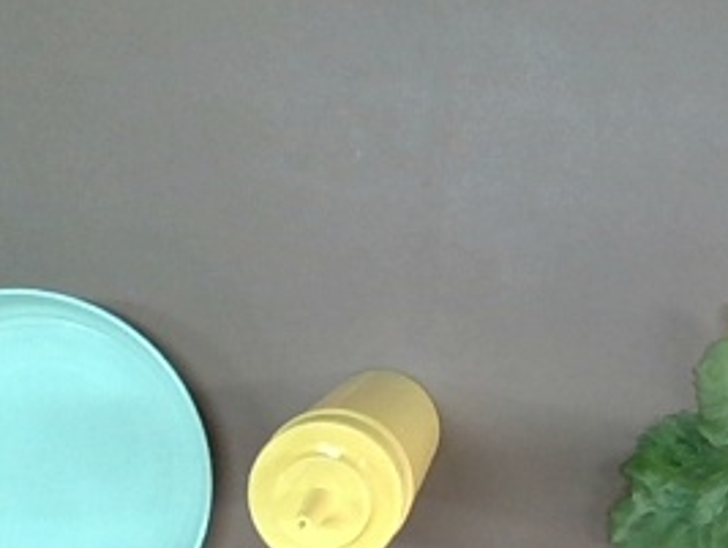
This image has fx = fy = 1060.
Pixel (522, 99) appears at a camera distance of 56 centimetres.
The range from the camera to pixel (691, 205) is 55 centimetres.
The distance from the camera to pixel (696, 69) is 54 centimetres.
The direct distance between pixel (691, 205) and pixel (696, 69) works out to 7 centimetres.
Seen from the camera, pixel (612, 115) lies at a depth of 55 centimetres.
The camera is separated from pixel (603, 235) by 55 centimetres.
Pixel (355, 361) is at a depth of 57 centimetres.
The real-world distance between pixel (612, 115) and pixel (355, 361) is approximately 19 centimetres.
